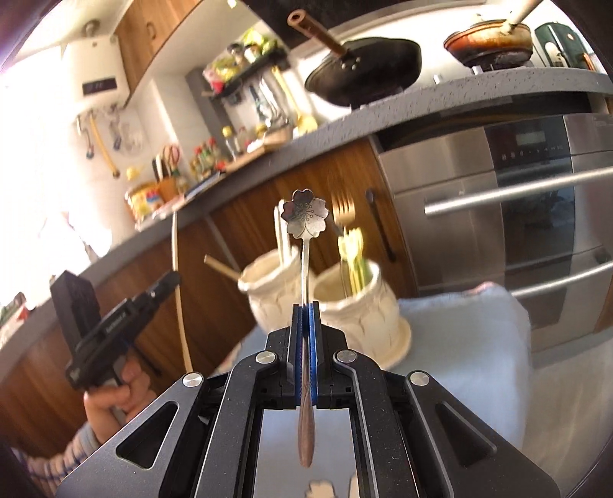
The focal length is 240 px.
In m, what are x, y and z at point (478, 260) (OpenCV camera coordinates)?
(0.340, 0.014, 0.377)

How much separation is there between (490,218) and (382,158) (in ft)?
0.75

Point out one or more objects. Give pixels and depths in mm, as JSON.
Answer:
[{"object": "steel oven", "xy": [498, 215], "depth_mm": 320}, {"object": "gold fork", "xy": [343, 213], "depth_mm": 286}, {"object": "pale blue cloth", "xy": [471, 330], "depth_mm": 225}, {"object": "flower-shaped bowl", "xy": [304, 215], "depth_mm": 130}]

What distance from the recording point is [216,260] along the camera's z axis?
2.083 ft

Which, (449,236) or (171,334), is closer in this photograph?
(449,236)

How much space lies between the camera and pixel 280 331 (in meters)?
0.10

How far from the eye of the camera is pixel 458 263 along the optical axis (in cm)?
40.1

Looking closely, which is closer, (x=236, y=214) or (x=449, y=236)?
(x=449, y=236)

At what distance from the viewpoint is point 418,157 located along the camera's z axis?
1.131ft

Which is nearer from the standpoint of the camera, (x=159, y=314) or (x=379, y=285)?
(x=379, y=285)

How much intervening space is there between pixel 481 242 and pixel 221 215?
62.3 centimetres

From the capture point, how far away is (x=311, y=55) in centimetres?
74.1

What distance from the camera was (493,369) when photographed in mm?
166

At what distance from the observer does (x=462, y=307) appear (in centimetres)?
26.0

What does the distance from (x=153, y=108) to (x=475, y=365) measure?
1.45 metres

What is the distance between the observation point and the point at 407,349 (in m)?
0.24

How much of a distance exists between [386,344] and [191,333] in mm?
489

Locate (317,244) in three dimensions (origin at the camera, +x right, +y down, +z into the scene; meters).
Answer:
(0.024, -0.018, 0.525)
